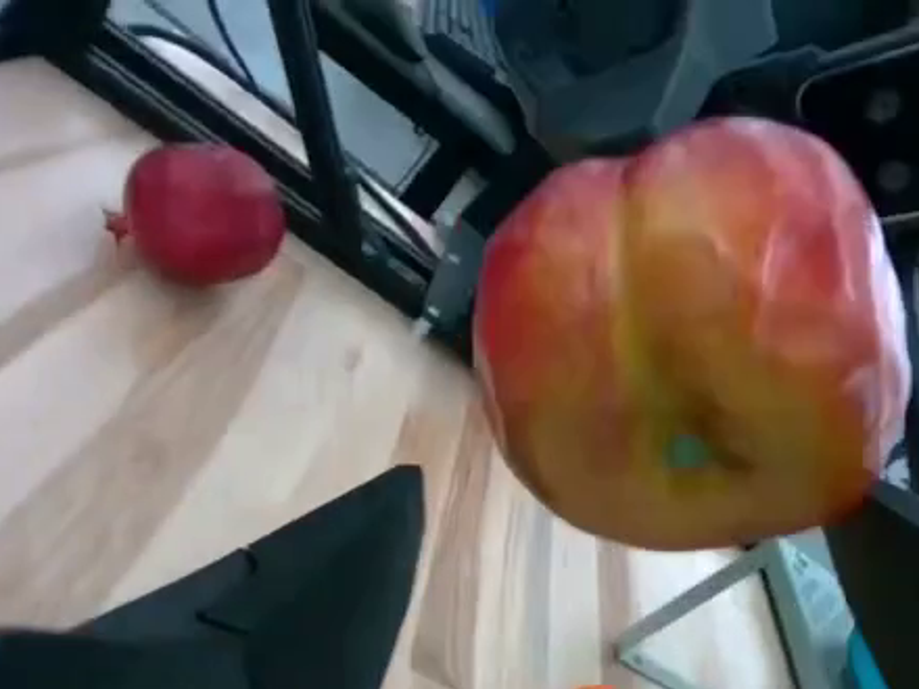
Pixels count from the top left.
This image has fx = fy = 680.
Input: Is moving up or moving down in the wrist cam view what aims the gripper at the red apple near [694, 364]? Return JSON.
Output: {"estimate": "up"}
